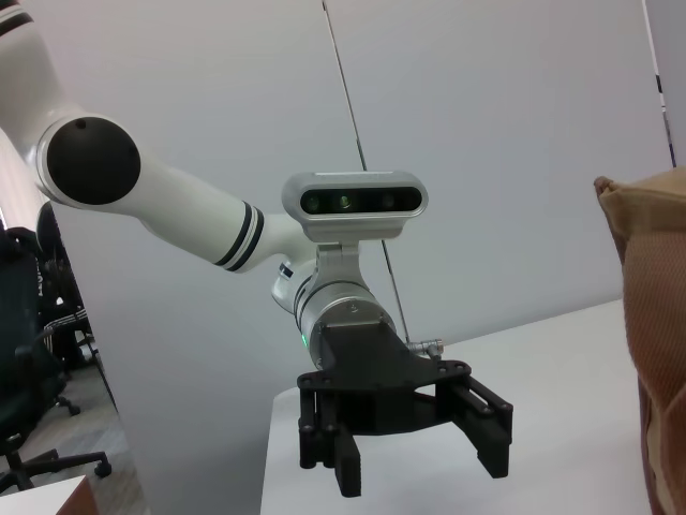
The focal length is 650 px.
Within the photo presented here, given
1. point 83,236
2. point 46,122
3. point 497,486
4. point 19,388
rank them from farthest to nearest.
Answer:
point 19,388, point 83,236, point 497,486, point 46,122

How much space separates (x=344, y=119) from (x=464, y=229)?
216mm

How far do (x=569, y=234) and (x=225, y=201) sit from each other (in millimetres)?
530

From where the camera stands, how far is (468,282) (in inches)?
34.77

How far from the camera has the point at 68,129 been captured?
0.45 m

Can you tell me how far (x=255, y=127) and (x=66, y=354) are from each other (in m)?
4.56

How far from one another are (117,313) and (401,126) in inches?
17.15

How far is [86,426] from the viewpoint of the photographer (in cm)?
384.0

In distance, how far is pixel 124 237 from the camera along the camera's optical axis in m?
0.82

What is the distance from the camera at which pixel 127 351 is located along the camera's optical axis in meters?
0.84

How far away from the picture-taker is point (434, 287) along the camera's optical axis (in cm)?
87.8

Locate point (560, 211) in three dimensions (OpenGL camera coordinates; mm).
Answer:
(284, 64, -884)

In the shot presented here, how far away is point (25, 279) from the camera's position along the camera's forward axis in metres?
3.16

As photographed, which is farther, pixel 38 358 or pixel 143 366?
pixel 38 358

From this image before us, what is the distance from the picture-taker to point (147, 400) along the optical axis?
0.85 meters

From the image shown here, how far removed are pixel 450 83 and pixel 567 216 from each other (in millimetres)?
241

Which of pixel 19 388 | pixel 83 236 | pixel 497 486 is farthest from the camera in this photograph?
pixel 19 388

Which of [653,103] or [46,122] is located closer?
[46,122]

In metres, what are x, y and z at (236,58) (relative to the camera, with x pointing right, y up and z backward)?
(-0.140, 0.246, -0.800)

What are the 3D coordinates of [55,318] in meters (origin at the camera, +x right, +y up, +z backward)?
(-1.995, -0.400, -4.428)

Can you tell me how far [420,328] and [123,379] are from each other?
0.40m

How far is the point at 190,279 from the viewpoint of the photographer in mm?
836

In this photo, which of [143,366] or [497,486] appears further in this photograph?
[143,366]
